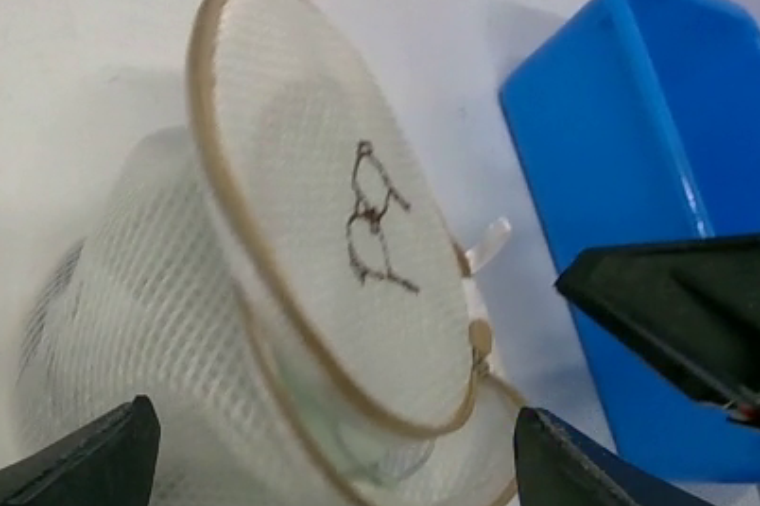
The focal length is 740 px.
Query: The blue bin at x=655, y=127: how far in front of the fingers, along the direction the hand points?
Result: 0.322 meters
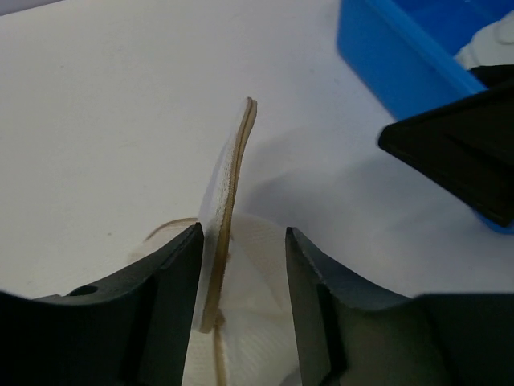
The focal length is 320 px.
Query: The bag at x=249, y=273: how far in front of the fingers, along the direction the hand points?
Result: 0.059 meters
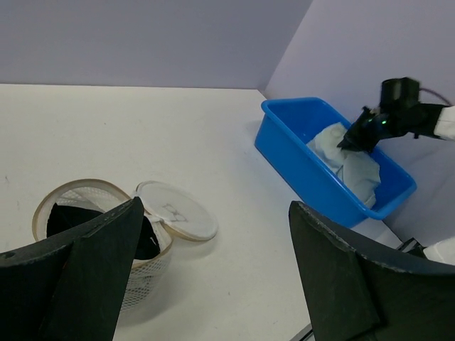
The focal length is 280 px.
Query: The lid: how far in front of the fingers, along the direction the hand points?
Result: 0.163 meters
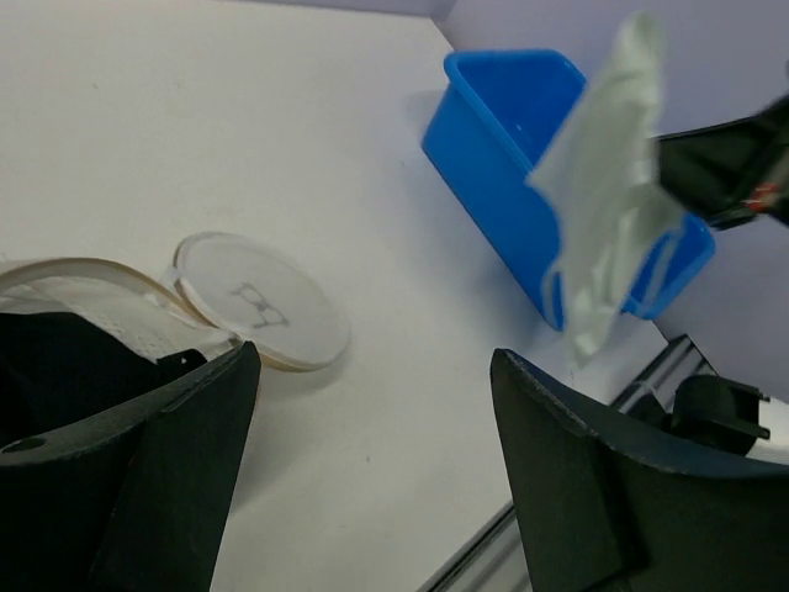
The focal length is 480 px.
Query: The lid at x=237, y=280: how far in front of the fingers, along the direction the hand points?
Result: 0.198 meters
